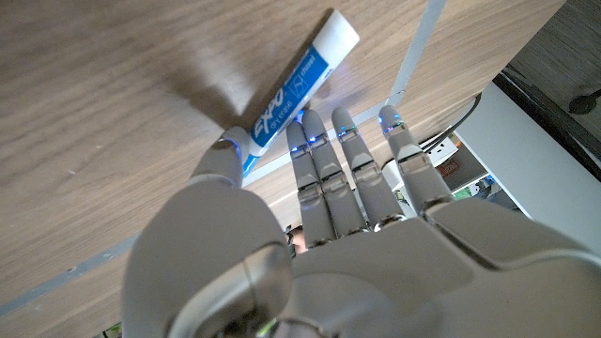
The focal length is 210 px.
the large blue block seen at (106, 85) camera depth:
can't see any large blue block
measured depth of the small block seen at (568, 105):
small block not found
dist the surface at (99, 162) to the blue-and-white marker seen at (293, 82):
11 cm
